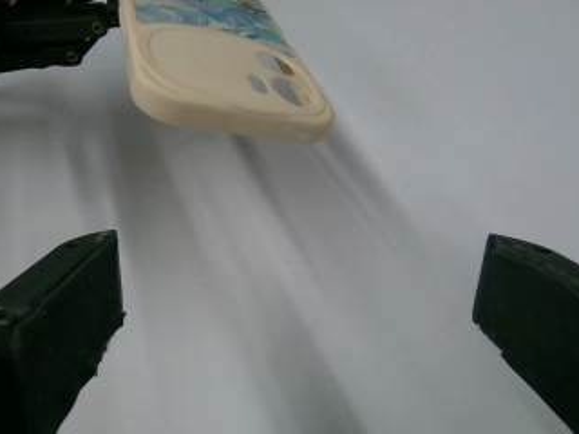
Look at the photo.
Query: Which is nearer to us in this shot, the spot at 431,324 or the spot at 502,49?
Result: The spot at 431,324.
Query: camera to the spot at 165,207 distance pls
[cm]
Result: About 24.3cm.
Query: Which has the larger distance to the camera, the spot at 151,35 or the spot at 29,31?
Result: The spot at 29,31.
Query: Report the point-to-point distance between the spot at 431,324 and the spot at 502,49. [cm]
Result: About 23.0cm.
